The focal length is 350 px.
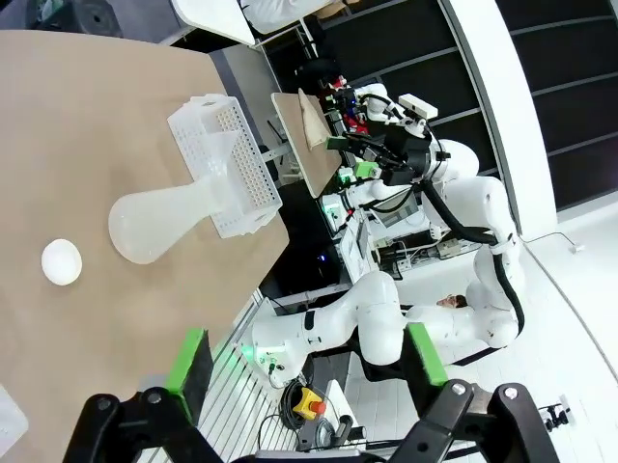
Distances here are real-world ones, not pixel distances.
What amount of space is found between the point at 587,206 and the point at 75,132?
572.2 cm

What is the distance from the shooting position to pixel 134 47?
56.5cm

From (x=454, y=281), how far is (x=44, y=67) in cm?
449.6

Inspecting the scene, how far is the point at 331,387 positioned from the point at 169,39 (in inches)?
56.14

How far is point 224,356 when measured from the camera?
2.589ft

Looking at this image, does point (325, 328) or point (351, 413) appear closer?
point (325, 328)

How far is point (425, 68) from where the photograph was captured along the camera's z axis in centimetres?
414.5

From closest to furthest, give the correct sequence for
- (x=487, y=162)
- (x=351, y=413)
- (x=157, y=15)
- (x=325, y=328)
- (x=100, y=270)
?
(x=100, y=270), (x=325, y=328), (x=351, y=413), (x=157, y=15), (x=487, y=162)

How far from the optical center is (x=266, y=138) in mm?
3523

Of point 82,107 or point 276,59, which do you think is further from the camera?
point 276,59

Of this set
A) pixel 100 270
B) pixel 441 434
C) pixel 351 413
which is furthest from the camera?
pixel 351 413

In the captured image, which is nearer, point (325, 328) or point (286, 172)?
point (325, 328)

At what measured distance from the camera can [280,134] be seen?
389.3 centimetres

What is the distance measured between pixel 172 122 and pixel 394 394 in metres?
3.037

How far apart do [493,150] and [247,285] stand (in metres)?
4.692

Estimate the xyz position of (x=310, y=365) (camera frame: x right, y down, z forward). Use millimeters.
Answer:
(8, 413, 1081)

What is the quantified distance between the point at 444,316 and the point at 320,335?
1.016 ft

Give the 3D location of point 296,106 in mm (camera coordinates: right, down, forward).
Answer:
(-66, -792, 2015)

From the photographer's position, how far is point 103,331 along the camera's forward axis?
371 mm

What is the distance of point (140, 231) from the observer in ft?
1.580

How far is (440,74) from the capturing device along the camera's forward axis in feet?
13.560

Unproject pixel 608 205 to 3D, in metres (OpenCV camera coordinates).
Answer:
(4.453, -0.467, 3.767)

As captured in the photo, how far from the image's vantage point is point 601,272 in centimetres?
293.6
